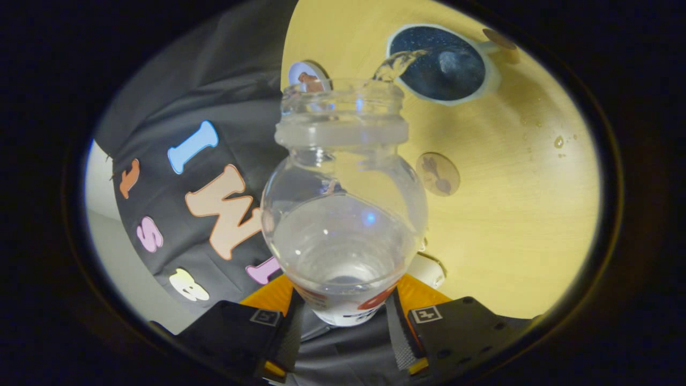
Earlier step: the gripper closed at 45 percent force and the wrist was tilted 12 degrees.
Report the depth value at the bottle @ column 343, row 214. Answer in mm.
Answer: about 62mm
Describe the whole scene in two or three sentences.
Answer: A round, transparent bottle with some clear liquid inside is held between the jaws of a gripper with black and orange parts. Behind it, colourful letter shapes lie on dark fabric to the left, and a pale yellow surface with a dark oval shape is to the right. The view is curved and framed by black, as with a fisheye lens.
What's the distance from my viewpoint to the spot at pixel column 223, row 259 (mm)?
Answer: about 559mm
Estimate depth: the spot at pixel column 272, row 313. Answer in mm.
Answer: about 65mm
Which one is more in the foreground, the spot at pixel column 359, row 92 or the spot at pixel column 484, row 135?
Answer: the spot at pixel column 359, row 92
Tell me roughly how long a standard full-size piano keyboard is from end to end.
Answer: A standard 88-key piano keyboard is roughly 1.2 metres long.
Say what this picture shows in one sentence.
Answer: A gripper holds a small clear bottle with some clear liquid in it, in front of a yellowish wood-like surface and a dark cloth with colourful letters.
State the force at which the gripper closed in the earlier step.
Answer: The gripper closed at 45 percent force.
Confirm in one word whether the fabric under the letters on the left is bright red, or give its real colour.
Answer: Black
